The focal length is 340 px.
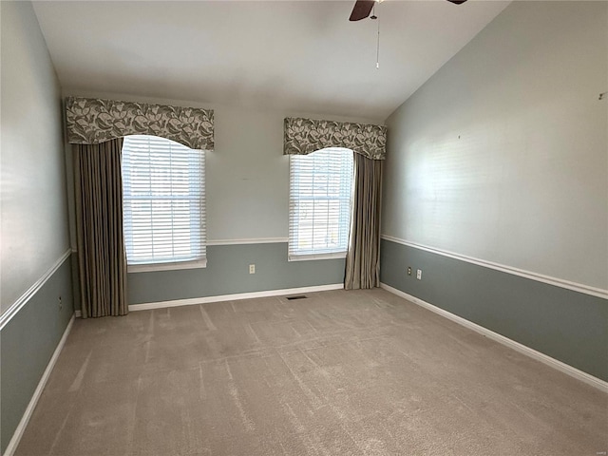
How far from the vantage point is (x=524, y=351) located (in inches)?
115

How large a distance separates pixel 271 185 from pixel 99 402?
2763mm

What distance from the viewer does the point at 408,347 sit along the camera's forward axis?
119 inches

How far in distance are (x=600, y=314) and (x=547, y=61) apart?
1970 millimetres

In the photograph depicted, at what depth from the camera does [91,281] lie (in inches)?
139

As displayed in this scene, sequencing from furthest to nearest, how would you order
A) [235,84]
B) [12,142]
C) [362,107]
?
[362,107]
[235,84]
[12,142]

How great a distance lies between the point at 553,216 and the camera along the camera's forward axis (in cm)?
269

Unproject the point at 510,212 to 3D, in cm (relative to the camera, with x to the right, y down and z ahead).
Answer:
(183, -14, 303)

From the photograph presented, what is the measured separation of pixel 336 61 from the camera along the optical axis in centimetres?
340

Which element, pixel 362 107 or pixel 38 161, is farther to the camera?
pixel 362 107

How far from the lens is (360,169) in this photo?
454 centimetres

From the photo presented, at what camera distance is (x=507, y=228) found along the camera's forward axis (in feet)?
10.0

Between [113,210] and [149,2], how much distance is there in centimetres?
196

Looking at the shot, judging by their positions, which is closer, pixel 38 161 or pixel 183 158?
pixel 38 161

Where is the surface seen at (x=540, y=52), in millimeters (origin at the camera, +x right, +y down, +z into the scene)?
(1912, -1419, 2766)

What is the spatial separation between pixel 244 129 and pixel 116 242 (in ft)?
6.14

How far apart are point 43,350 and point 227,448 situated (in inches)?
60.8

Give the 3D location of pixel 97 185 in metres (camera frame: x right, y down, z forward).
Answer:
(-2.08, -0.43, 3.44)

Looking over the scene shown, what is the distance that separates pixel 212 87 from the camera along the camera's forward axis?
3594 millimetres

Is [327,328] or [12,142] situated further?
[327,328]

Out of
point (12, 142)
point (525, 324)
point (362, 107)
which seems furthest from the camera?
point (362, 107)

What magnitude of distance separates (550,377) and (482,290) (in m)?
0.93

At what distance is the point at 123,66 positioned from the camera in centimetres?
312
